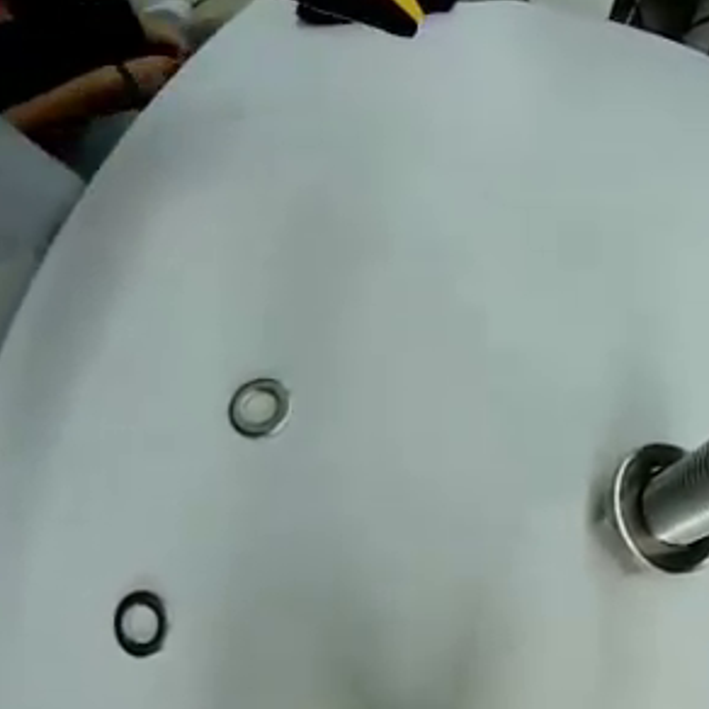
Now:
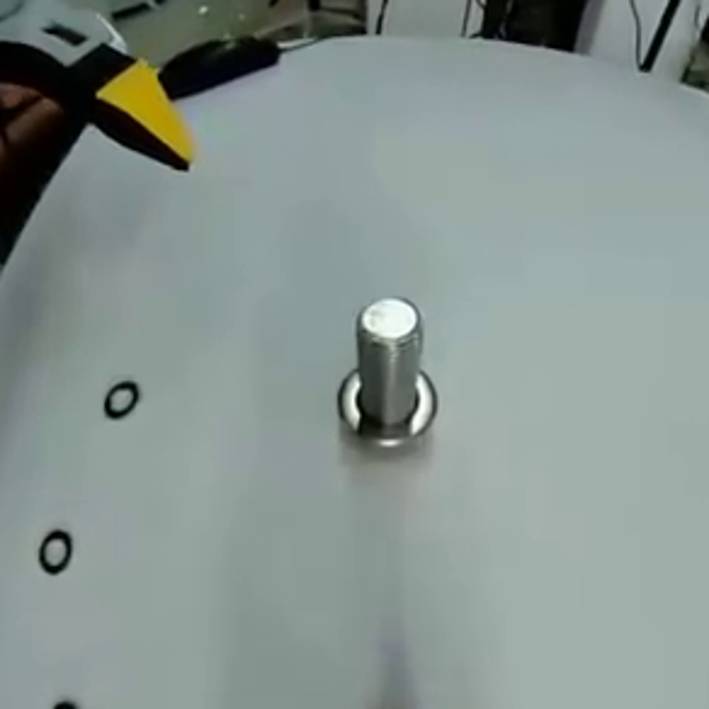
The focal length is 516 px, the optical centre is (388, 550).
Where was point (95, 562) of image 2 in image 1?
[205, 653]
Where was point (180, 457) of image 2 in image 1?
[353, 520]
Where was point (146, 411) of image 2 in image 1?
[299, 434]
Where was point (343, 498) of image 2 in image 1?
[584, 625]
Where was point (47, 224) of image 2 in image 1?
[151, 141]
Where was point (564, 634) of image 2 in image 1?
out of view
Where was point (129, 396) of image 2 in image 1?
[271, 405]
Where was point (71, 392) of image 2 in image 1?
[176, 378]
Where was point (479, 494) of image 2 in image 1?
out of view
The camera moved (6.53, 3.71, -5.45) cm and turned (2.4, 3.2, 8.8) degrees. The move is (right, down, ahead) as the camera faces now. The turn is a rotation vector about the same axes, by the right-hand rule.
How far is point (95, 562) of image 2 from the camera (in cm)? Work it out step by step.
Same point in image 1: (205, 653)
Lens distortion: too large to triangulate
Depth by eye ≈ 18.4 cm
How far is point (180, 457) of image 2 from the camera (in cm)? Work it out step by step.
Same point in image 1: (353, 520)
Lens distortion: too large to triangulate
Depth by eye ≈ 19.3 cm
